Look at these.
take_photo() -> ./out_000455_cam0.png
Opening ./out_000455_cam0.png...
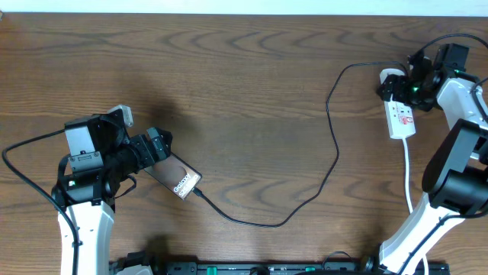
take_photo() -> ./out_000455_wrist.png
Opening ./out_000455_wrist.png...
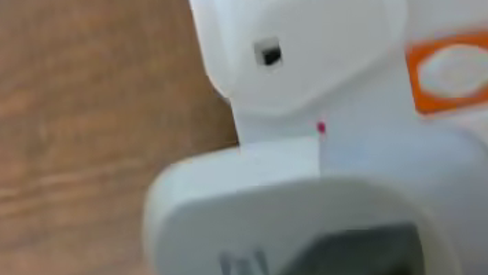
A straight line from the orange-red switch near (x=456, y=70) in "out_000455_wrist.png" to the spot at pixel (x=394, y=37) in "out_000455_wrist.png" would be 0.6 inches long.
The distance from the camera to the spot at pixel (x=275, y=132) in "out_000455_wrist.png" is 4.1 inches.
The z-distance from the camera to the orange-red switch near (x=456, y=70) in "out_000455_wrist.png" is 3.7 inches.
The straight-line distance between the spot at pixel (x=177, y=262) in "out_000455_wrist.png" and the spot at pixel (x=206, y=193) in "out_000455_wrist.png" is 0.5 inches.
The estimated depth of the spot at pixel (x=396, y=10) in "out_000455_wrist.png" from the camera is 3.7 inches.
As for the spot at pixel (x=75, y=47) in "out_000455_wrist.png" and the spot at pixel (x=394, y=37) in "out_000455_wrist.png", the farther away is the spot at pixel (x=75, y=47) in "out_000455_wrist.png".
